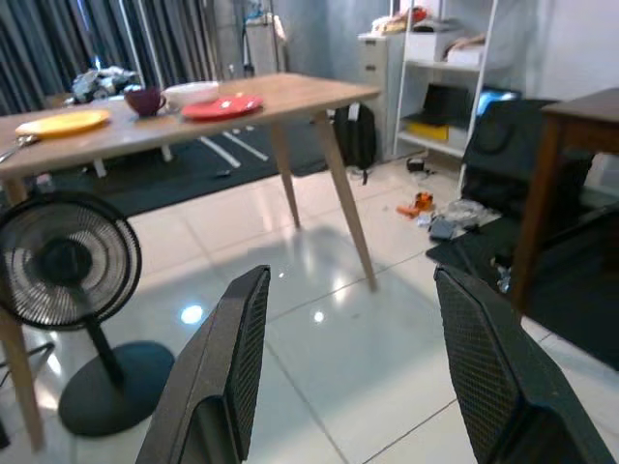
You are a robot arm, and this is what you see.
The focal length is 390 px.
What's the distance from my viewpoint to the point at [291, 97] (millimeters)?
about 1030 millimeters

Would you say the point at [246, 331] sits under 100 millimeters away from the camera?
yep

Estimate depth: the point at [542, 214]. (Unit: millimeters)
about 912 millimeters

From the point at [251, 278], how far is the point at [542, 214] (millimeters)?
about 985 millimeters

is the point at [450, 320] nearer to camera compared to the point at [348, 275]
yep

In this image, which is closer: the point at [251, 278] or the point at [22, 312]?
the point at [251, 278]

